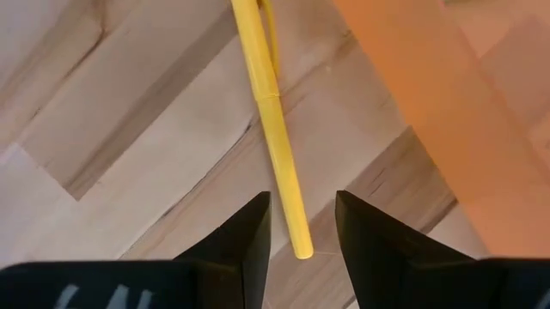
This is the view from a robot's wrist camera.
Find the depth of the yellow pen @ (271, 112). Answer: approximately 12.8 centimetres
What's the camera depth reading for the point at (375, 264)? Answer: approximately 7.3 centimetres
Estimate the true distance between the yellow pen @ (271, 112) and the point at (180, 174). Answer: approximately 5.4 centimetres
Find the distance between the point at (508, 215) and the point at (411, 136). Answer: approximately 6.1 centimetres
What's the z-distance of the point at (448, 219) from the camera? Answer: approximately 13.2 centimetres
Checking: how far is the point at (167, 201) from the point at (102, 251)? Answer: approximately 4.4 centimetres
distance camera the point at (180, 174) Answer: approximately 13.6 centimetres
